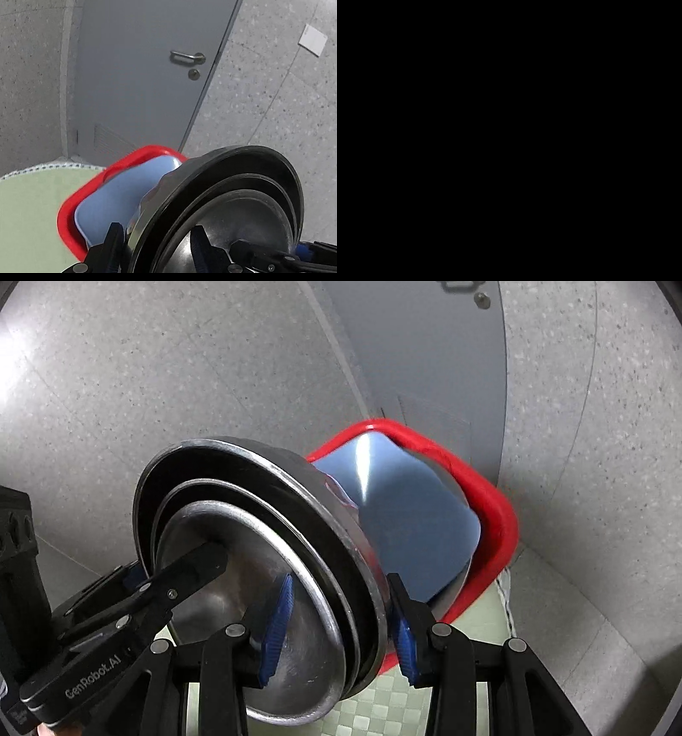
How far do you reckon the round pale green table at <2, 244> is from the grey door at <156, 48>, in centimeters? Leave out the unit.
89.7

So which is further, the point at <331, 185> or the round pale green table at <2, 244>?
point at <331, 185>

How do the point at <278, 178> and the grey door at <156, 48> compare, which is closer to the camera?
point at <278, 178>

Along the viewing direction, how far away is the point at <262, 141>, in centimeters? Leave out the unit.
77.9

